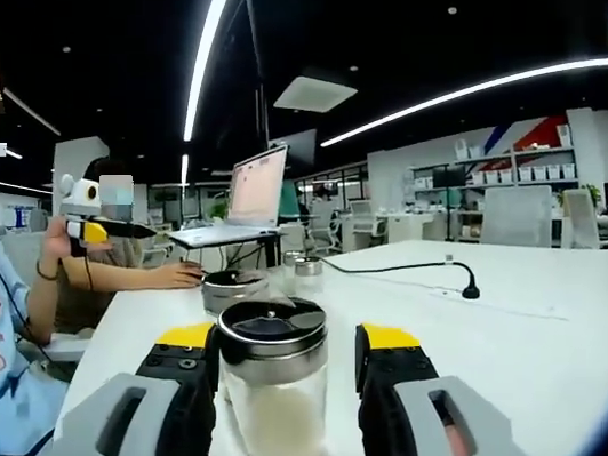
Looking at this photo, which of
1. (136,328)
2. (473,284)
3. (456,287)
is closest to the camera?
(136,328)

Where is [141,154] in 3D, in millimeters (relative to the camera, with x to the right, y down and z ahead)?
(-3846, -1712, 4593)

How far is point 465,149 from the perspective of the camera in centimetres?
408.9

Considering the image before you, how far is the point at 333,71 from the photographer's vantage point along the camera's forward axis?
2.650m

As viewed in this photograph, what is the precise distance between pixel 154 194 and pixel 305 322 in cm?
597.2

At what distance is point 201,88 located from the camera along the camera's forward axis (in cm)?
251.2

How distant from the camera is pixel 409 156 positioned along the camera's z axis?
5.201 m

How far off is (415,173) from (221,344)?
5811 mm

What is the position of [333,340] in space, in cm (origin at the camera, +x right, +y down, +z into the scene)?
(4.1, 15.1, 30.0)

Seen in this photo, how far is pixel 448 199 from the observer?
325.7 cm

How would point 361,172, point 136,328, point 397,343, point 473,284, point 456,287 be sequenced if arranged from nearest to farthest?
point 397,343
point 136,328
point 473,284
point 456,287
point 361,172

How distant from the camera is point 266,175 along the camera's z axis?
731 mm

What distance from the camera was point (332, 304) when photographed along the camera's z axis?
426 mm

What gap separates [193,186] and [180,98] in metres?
2.368

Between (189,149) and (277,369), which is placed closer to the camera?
(277,369)

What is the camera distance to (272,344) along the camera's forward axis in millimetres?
88

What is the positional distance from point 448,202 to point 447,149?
2.053 m

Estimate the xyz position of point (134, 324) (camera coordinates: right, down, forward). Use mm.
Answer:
(-279, 166, 307)

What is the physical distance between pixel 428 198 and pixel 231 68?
507.2 cm

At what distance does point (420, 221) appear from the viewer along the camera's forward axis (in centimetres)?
337.9

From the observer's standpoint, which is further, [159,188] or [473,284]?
[159,188]

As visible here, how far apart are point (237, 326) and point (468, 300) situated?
1.403 feet

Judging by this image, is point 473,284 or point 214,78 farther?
point 214,78
